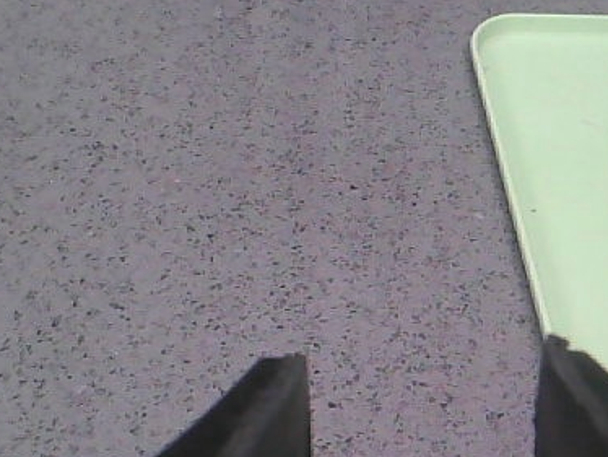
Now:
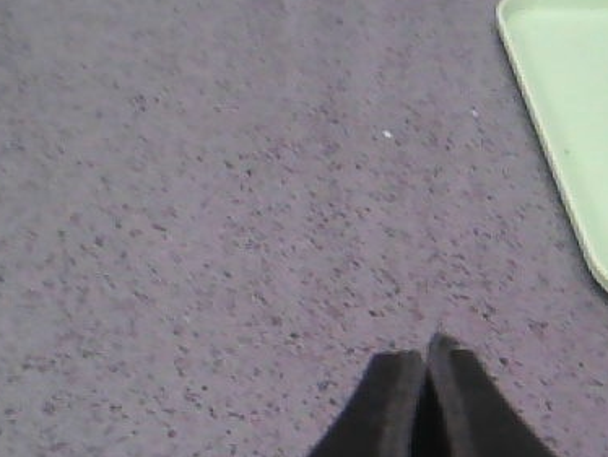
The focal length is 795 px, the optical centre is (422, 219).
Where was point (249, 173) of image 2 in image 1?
[210, 237]
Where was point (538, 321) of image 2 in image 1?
[495, 411]
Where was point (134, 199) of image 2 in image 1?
[92, 270]
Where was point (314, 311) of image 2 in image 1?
hidden
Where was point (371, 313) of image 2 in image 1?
[330, 404]
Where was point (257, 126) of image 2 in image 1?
[220, 178]
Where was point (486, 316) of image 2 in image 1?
[444, 406]
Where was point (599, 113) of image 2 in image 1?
[568, 161]
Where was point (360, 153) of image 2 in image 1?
[324, 212]
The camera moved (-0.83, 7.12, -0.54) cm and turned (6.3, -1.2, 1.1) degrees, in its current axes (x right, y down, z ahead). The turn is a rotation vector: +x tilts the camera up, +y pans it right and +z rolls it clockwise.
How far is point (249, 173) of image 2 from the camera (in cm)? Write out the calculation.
In image 1: (210, 237)
Lens distortion: small
With the camera's turn undone = (210, 237) rotated by (-6.3, 1.2, -1.1) degrees = (227, 329)
Disparity in y = 329 - 173 = 156 px
Pixels from centre = 329 - 219 = 110 px
Depth = (focal length × move down - pixels from centre × move ahead) / disparity = (795 × 7.12 - 110 × (-0.54)) / 156 = (5660.4 - (-59.4)) / 156 = 5719.8 / 156 = 36.7 cm
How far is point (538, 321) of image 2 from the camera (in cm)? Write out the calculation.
In image 1: (495, 411)
Lens distortion: small
With the camera's turn undone = (495, 411) rotated by (-6.3, 1.2, -1.1) degrees = (519, 505)
Disparity in y = 505 - 321 = 184 px
Pixels from centre = 505 - 219 = 286 px
Depth = (focal length × move down - pixels from centre × move ahead) / disparity = (795 × 7.12 - 286 × (-0.54)) / 184 = (5660.4 - (-154.44)) / 184 = 5814.84 / 184 = 31.6 cm
